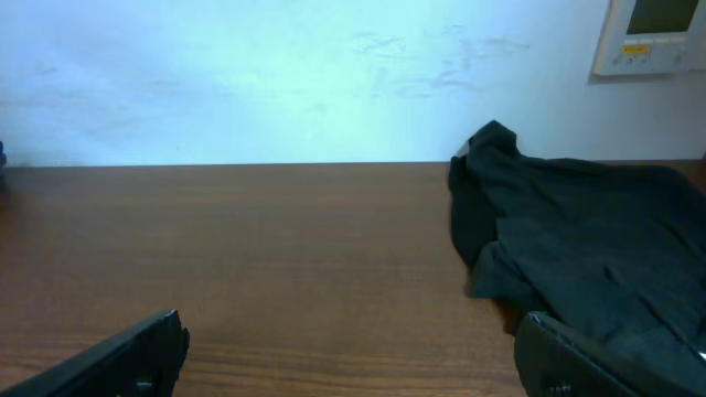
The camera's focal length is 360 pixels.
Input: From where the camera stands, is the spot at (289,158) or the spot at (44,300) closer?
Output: spot at (44,300)
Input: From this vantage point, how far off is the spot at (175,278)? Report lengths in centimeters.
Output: 37.6
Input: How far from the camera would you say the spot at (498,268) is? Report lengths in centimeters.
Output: 33.1
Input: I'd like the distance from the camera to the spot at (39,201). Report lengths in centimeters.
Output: 55.1
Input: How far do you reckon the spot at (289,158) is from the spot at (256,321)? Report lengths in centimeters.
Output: 36.4
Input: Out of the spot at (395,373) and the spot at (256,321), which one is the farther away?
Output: spot at (256,321)
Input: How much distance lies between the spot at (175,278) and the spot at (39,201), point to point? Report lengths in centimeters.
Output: 35.6
